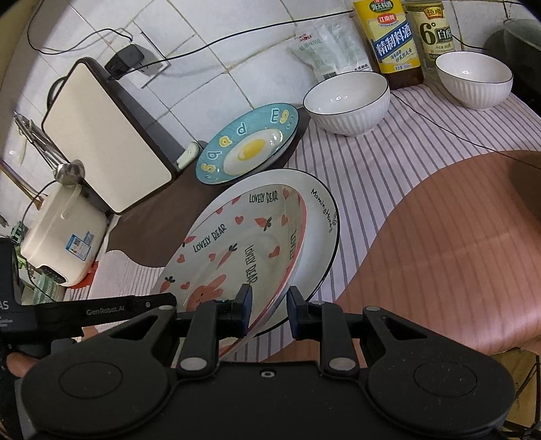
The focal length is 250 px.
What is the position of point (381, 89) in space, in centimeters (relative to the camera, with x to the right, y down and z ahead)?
(15.1, -19.0, 26.5)

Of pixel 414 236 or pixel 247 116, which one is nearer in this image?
pixel 414 236

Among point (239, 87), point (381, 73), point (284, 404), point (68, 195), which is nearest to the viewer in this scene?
point (284, 404)

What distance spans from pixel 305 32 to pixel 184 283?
413mm

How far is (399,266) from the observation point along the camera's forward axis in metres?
0.191

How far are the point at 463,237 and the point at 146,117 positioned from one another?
0.585 meters

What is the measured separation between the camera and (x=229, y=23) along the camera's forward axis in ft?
1.012

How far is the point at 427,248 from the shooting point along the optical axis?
0.606 feet

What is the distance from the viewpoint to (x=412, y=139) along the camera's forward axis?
0.253 m

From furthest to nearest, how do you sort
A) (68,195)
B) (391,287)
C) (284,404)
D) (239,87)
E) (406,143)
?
1. (68,195)
2. (239,87)
3. (406,143)
4. (391,287)
5. (284,404)

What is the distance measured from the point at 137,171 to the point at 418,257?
0.565 meters

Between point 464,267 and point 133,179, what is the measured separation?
62.9 centimetres

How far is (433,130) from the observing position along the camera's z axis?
0.801 ft

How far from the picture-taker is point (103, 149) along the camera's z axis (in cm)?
47.1

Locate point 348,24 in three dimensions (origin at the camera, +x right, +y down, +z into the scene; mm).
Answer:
(133, -341, 287)

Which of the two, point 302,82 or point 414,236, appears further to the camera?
point 302,82

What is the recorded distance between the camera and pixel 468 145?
0.207 meters

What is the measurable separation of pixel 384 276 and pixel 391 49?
1.093ft

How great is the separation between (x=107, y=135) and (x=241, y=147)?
315 mm

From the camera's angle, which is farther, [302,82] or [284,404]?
[302,82]

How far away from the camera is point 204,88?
41.6 centimetres

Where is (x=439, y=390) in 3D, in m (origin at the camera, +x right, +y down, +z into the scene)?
(0.040, 0.036, 0.039)

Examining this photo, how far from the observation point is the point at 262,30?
0.320m
